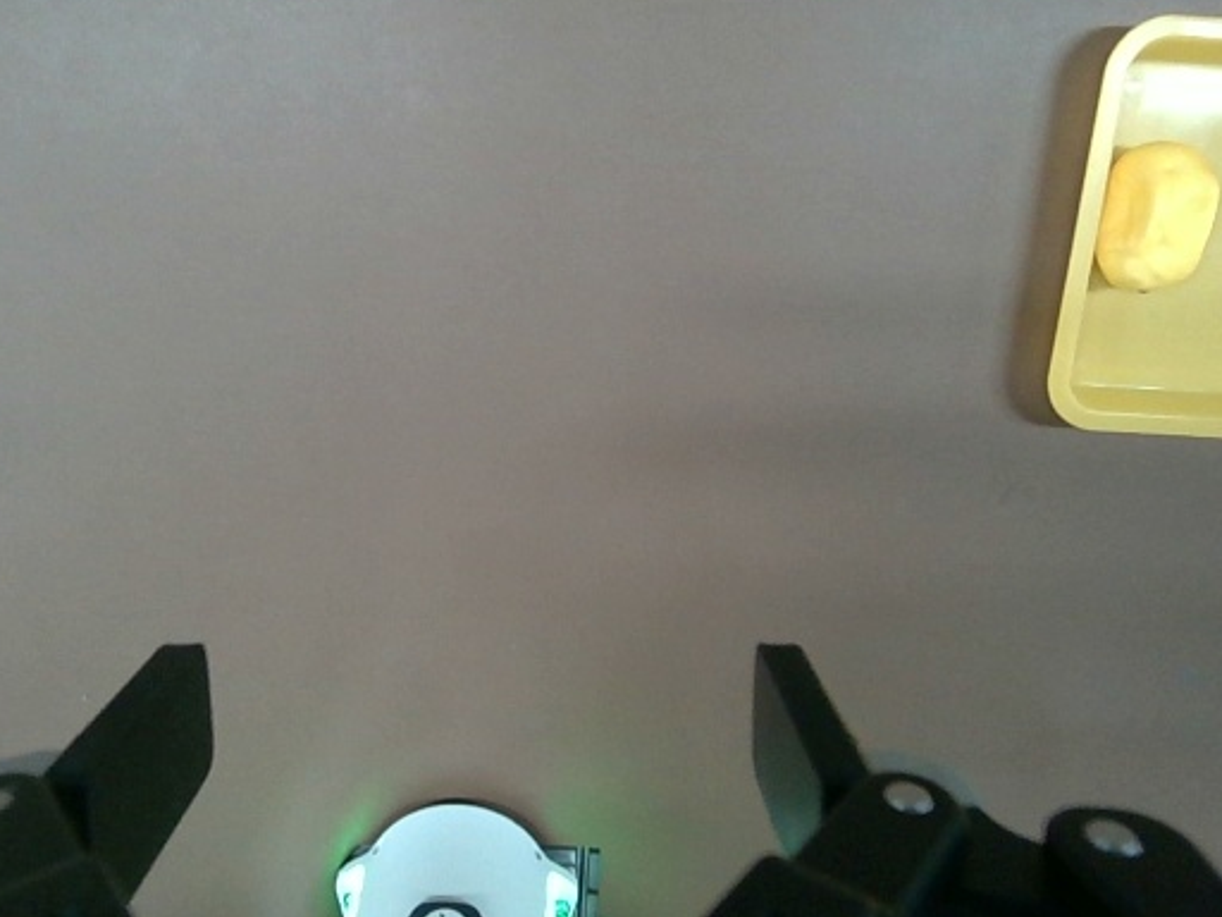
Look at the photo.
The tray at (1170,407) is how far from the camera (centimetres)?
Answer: Around 62.3cm.
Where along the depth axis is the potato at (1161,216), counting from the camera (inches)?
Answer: Estimated at 22.4in.
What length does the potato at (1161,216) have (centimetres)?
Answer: 9.5cm, roughly.
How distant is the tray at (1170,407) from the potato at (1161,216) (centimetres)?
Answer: Roughly 14.0cm.
